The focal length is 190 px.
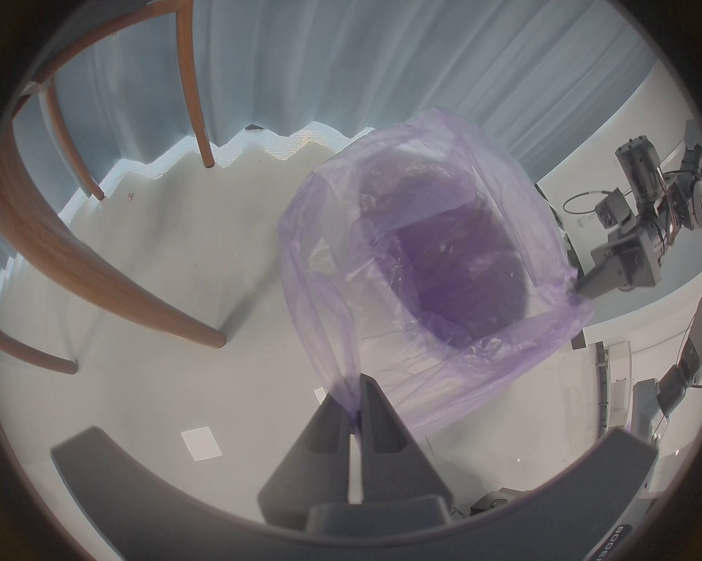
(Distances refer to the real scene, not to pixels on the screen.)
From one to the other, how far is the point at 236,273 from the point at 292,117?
1.342ft

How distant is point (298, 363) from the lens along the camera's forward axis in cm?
29.5

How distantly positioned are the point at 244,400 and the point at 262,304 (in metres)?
0.163

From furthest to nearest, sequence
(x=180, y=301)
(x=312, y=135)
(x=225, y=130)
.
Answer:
(x=312, y=135) → (x=225, y=130) → (x=180, y=301)

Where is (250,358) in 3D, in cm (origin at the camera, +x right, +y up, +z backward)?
(-16.0, -12.5, -26.9)

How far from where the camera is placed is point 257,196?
14.55 inches

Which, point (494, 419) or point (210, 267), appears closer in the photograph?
point (210, 267)

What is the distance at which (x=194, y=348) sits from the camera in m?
0.243

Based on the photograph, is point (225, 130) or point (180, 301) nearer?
point (180, 301)

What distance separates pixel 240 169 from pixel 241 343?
0.401 meters

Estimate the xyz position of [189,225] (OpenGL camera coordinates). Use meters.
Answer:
(-0.324, 0.112, -0.299)

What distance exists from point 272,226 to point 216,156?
29.1 cm

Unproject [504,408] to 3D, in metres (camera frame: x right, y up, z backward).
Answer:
(0.453, -0.377, -0.391)

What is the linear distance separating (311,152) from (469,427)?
856 millimetres

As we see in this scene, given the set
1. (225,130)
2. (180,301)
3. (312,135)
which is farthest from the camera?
(312,135)

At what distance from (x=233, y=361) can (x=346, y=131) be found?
2.121ft

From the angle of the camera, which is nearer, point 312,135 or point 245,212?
point 245,212

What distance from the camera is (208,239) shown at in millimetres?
305

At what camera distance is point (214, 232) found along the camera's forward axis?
31.2 cm

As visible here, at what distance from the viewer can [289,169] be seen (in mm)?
425

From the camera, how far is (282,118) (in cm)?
36.6

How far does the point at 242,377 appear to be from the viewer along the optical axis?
25.6cm

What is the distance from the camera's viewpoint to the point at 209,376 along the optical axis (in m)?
0.239
